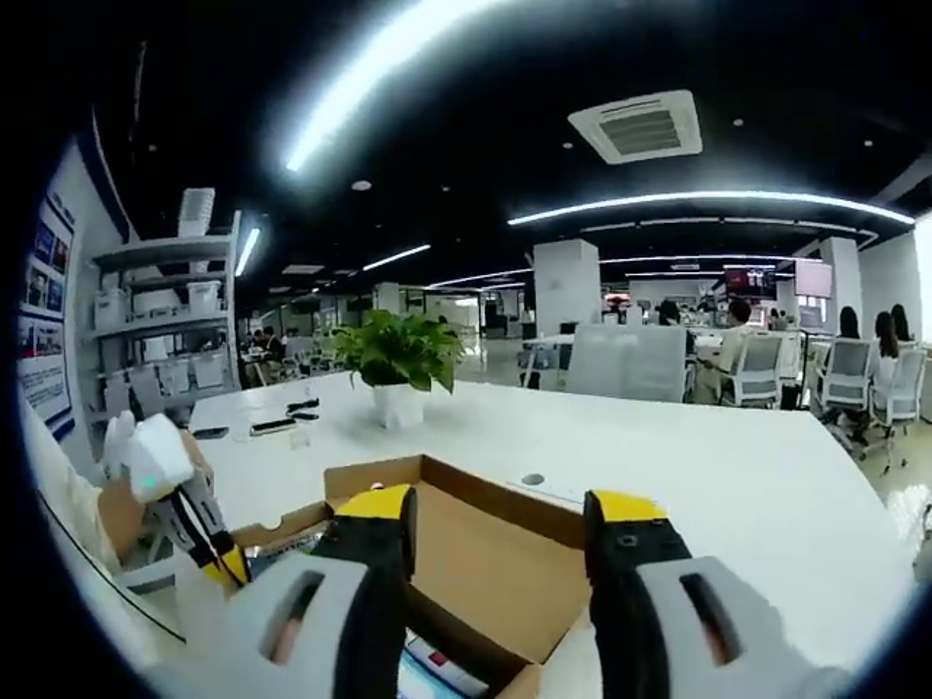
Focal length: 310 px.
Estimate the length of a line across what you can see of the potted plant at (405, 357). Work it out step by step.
Physical size ≈ 27.1 cm
Endpoints: (367, 383), (451, 327)
Size in the image = √((451 − 367)² + (383 − 327)²) = 101 px
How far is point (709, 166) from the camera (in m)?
2.069
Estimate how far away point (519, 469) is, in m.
0.561
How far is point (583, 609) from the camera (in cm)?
16.2
